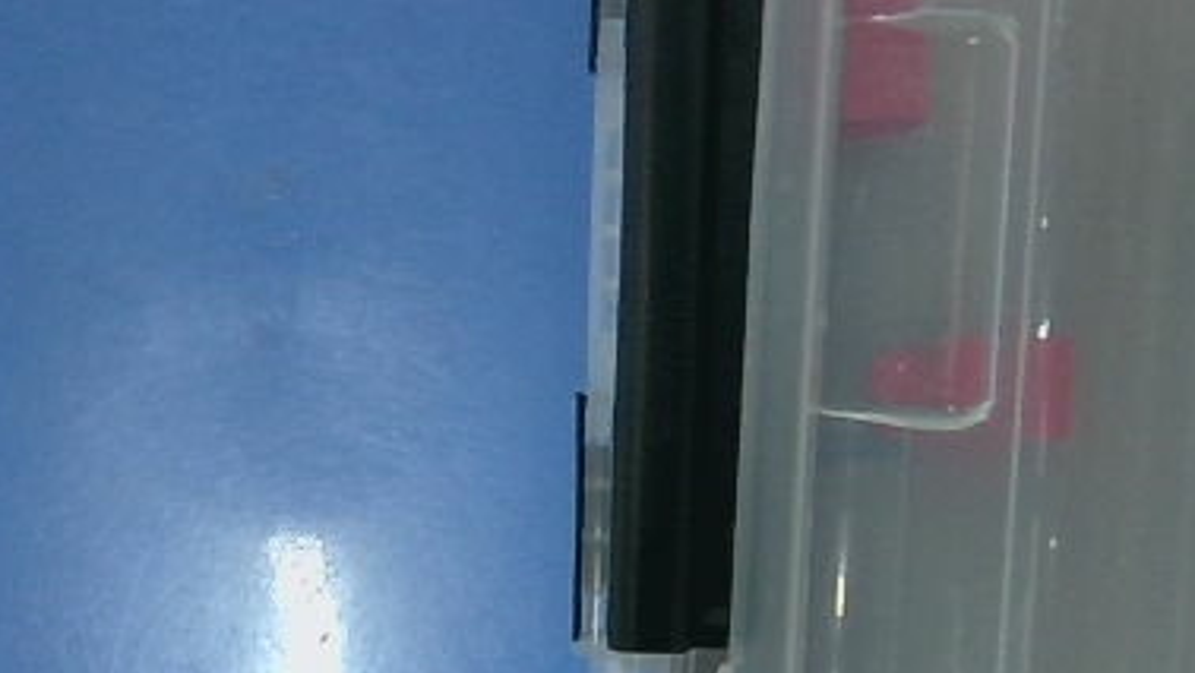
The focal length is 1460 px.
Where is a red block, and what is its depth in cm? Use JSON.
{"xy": [968, 377], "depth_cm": 33.1}
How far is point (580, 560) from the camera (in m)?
0.32
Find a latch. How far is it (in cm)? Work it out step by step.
Pixel: (668, 238)
Endpoints: (622, 221), (748, 227)
Apparent size = √((748 − 622)² + (227 − 221)²) = 126 px
Real size ≈ 2.8 cm
Distance = focal length × real size ÷ apparent size = 1460 × 2.8 ÷ 126 = 32.4 cm
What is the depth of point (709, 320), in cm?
30.4
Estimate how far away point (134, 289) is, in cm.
46.6
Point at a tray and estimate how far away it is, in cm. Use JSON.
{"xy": [245, 333], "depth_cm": 46.7}
